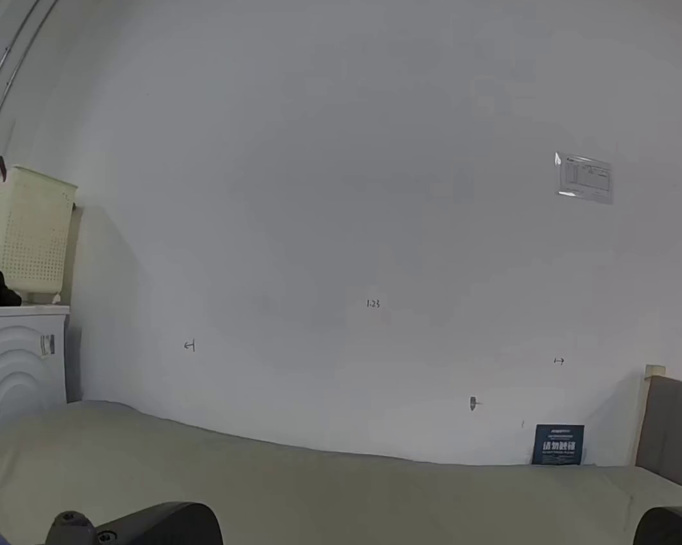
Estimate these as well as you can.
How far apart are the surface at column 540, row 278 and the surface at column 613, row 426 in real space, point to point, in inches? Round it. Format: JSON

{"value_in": 23}

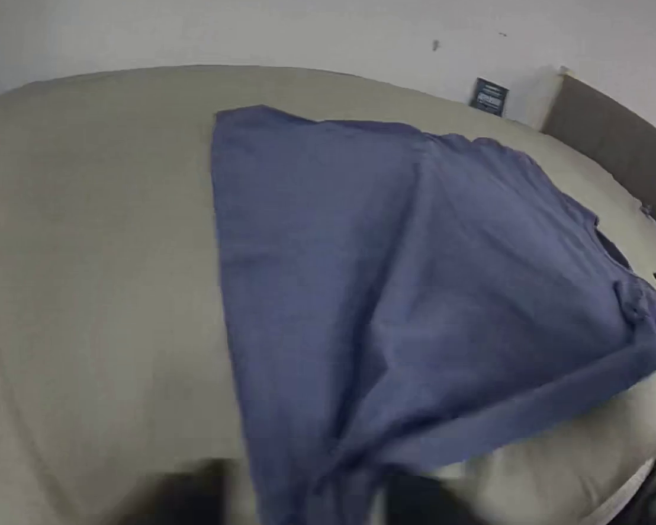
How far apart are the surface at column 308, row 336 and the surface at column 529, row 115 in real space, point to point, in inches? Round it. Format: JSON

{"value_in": 63}

